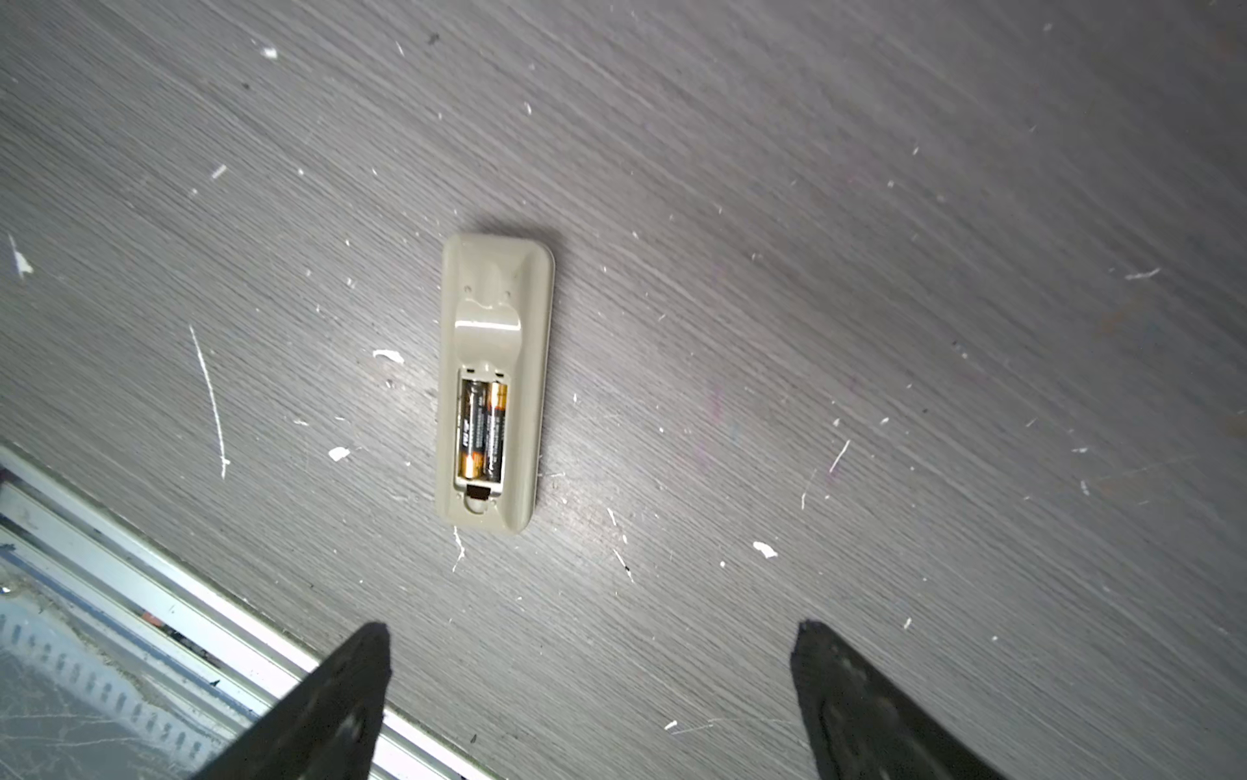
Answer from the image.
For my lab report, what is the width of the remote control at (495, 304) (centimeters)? 5.0 cm
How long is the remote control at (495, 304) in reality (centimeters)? 12.7 cm
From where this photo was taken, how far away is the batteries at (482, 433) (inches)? 8.1 in
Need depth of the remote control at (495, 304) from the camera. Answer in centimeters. 18.9 cm
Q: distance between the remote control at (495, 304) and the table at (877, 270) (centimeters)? 16.7 cm
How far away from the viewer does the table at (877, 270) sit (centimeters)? 19.1 cm
